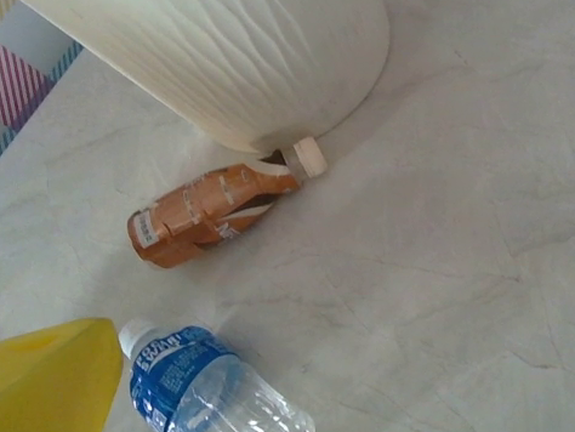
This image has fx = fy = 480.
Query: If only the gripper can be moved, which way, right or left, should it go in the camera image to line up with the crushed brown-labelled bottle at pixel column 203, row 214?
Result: Left
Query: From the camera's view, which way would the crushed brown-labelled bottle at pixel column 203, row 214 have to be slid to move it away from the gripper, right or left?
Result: Left
